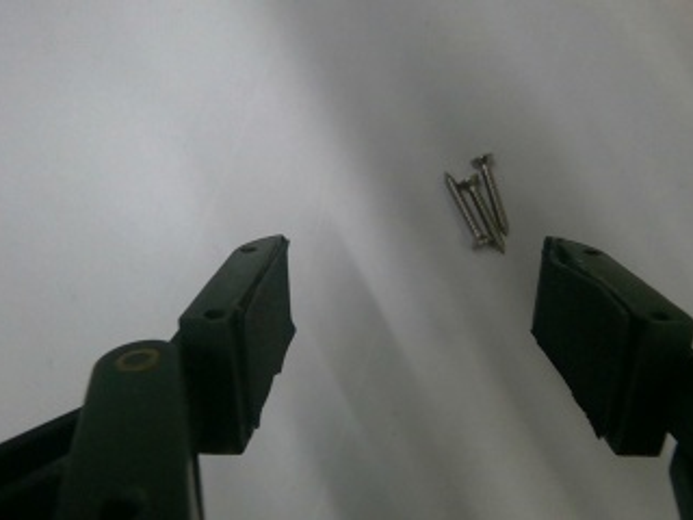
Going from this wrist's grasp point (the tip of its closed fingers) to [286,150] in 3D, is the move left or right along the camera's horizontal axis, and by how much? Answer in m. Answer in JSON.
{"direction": "left", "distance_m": 0.033}

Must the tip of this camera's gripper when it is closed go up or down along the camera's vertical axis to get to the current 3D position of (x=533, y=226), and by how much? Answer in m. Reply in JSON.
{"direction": "up", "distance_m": 0.019}

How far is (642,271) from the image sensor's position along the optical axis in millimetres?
138

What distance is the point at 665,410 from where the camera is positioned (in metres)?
0.072

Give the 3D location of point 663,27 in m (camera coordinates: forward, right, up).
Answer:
(0.148, 0.105, 0.077)

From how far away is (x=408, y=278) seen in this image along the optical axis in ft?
0.451

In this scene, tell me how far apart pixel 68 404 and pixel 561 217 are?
0.151 meters

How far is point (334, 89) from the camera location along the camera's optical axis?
0.144m

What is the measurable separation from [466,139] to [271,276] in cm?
8.4

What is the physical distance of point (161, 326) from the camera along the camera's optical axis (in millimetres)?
135

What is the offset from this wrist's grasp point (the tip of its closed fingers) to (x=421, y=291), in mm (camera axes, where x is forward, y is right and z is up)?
(26, 6, -1)

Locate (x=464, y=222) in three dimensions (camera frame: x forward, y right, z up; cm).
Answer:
(14.0, 3.6, 1.1)

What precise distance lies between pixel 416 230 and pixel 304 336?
0.148 ft

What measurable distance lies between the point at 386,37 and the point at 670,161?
0.321 ft

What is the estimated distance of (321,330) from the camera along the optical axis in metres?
0.135

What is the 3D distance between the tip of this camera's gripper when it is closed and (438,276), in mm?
29

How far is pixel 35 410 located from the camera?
0.132 m

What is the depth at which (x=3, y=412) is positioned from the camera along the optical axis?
131 mm

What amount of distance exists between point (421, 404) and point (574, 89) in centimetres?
10.9

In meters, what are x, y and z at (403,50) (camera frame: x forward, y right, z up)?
(0.146, 0.018, 0.066)

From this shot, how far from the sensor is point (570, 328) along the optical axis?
8.9 centimetres

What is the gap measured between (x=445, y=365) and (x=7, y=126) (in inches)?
5.69
